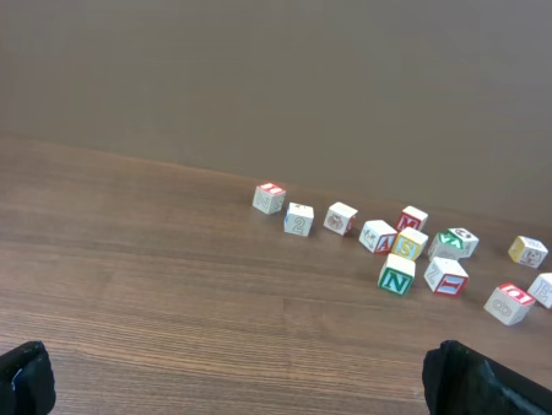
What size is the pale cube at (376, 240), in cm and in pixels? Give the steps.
True size ≈ 4.3 cm
Edge pixels: (372, 252), (383, 221)
Size in the image = √((383 − 372)² + (252 − 221)²) = 33 px
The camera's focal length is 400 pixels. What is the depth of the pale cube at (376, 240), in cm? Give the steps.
Depth = focal length × true size ÷ size in the image = 400 × 4.3 ÷ 33 = 52.1 cm
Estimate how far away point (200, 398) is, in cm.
28.1
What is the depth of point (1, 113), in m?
0.591
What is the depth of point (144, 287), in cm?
36.8
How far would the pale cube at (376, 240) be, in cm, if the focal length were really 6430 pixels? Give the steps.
Depth = focal length × true size ÷ size in the image = 6430 × 4.3 ÷ 33 = 837.8 cm
